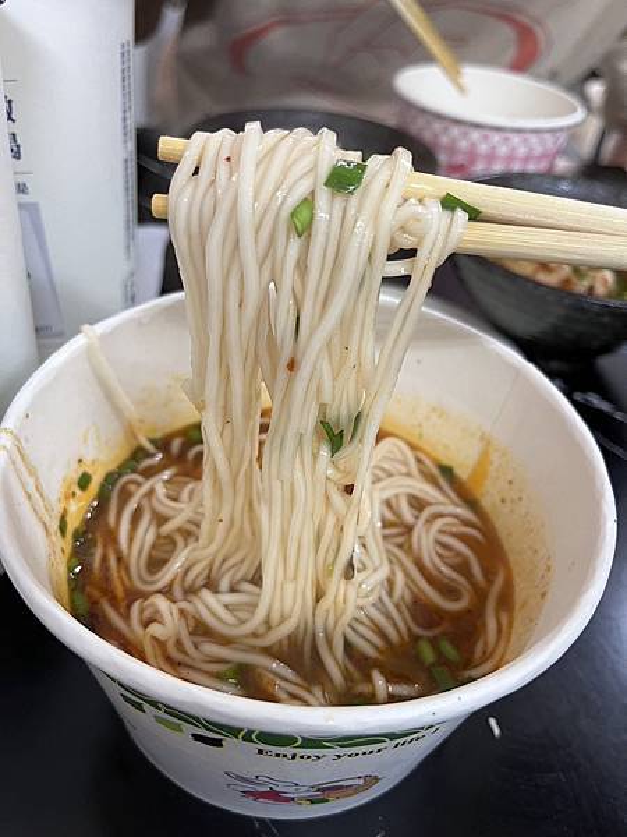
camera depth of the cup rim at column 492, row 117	780 millimeters
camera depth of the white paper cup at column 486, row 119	774 millimeters
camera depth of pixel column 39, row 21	456 millimeters
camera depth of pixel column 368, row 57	957 millimeters
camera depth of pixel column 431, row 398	572 millimeters
